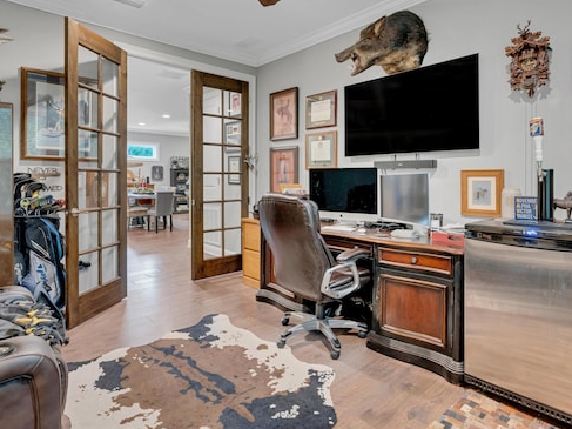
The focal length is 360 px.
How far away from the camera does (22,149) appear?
295 cm

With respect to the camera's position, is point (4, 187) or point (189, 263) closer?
point (4, 187)

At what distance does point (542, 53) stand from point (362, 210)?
5.70 ft

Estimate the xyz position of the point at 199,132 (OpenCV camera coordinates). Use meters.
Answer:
(-1.03, -0.98, 4.17)

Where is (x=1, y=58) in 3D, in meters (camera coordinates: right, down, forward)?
(-2.31, -1.27, 2.83)

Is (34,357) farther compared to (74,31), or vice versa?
(74,31)

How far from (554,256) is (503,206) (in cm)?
65

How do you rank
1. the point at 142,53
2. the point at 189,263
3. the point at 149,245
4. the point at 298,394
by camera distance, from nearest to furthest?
the point at 298,394 → the point at 142,53 → the point at 189,263 → the point at 149,245

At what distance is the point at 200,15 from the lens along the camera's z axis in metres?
3.36

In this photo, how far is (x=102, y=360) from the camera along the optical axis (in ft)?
7.79

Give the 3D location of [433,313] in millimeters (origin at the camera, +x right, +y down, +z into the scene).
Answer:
(933, 619, 2270)

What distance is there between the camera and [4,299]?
1758 millimetres

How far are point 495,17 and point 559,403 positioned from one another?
8.12 ft

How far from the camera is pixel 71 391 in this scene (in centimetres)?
201

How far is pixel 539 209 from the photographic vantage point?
2065 mm

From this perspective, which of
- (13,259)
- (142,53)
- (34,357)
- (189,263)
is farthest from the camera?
(189,263)

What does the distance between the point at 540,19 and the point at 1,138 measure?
3679 millimetres

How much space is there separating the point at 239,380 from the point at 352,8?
10.5ft

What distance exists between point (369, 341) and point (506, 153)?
1658 millimetres

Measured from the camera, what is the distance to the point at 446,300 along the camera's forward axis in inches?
86.5

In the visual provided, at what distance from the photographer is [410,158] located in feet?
10.2

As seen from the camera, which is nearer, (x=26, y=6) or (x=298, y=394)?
(x=298, y=394)

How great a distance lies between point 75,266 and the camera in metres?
2.85
